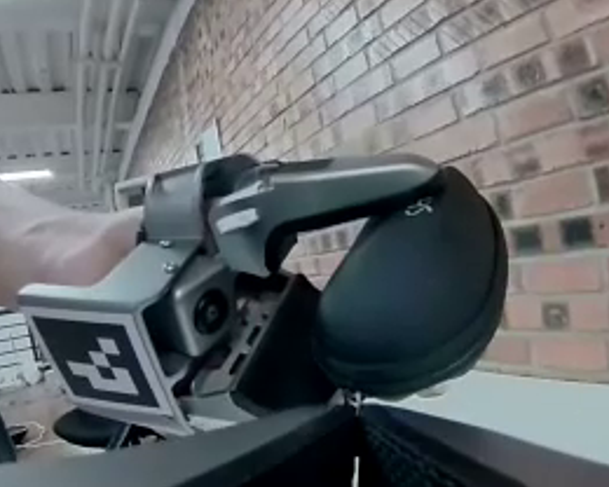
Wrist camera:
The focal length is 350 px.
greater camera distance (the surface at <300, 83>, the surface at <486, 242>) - The surface at <300, 83>.
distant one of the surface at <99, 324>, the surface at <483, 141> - The surface at <483, 141>.
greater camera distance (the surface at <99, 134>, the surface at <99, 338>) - The surface at <99, 134>.
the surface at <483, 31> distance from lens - 0.469 m.
